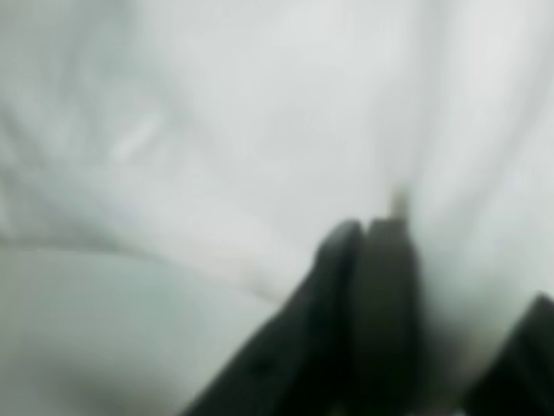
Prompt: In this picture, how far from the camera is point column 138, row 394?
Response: 23 cm

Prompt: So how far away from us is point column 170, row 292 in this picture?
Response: 22 cm

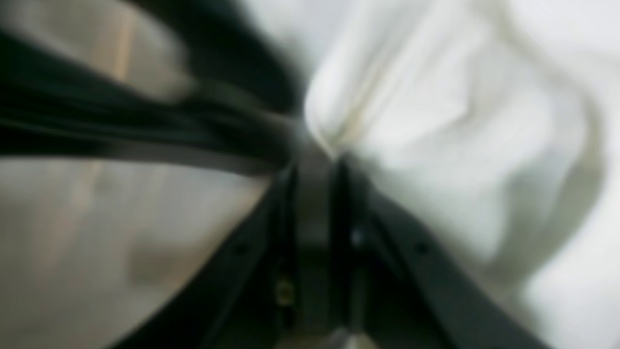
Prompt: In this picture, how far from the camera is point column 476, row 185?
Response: 13 cm

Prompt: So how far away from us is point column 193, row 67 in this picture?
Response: 15 cm

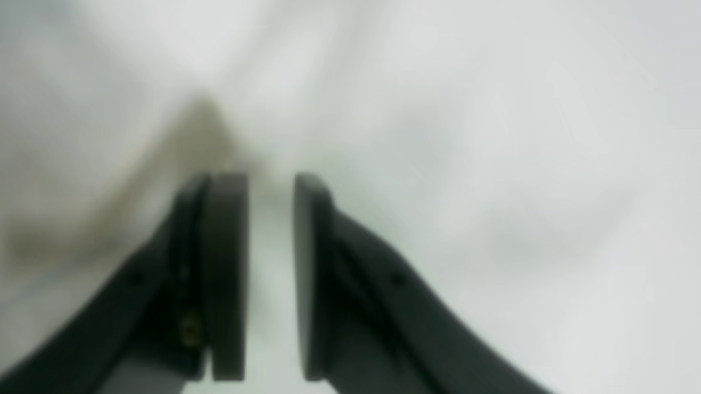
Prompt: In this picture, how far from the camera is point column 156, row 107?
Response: 15 cm

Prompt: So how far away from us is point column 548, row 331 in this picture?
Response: 16 cm

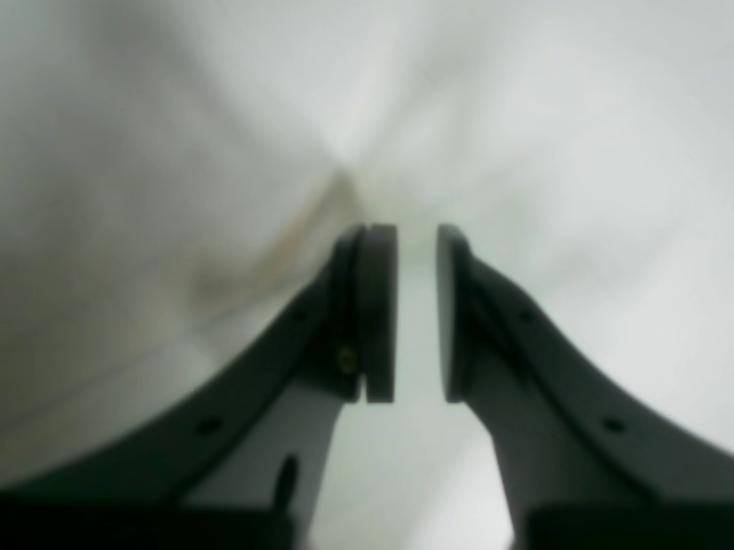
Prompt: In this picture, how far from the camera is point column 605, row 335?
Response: 17 cm

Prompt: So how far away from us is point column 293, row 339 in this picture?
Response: 8 cm

